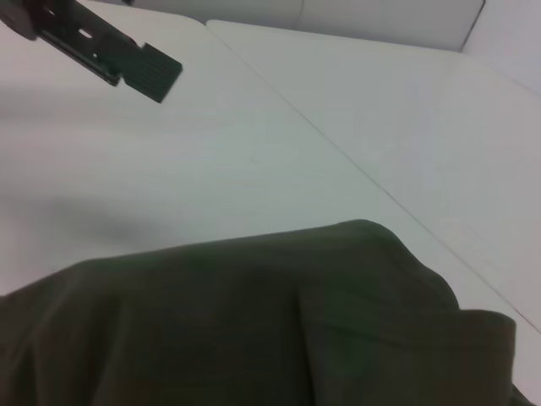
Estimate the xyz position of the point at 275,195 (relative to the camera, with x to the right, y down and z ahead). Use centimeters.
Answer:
(0.0, -0.7, 39.5)

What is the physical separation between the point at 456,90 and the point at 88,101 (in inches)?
23.24

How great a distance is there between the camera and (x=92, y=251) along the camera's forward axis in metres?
0.285

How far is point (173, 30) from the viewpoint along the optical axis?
655mm

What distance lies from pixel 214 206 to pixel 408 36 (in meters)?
0.770

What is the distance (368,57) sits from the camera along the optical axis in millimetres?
839

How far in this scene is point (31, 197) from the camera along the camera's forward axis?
0.315m

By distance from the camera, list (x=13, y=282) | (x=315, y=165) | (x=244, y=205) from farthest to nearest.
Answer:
(x=315, y=165), (x=244, y=205), (x=13, y=282)

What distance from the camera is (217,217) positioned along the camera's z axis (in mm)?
347

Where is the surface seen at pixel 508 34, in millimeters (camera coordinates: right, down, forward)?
(440, -322, 979)

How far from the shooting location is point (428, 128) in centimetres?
63.4

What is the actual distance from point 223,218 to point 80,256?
0.100 m

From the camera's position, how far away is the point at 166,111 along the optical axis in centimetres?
46.9

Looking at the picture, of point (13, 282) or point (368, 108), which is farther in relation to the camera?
point (368, 108)

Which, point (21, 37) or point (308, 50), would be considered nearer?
point (21, 37)

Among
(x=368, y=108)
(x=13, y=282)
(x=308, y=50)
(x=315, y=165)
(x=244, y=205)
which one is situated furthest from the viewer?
(x=308, y=50)

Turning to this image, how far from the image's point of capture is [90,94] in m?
0.451

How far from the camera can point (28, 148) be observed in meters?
0.357

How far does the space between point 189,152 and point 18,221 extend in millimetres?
154

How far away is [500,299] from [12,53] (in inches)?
18.08

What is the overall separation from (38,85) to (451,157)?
1.383 ft

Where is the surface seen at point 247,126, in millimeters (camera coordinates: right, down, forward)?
(-27, -75, 491)
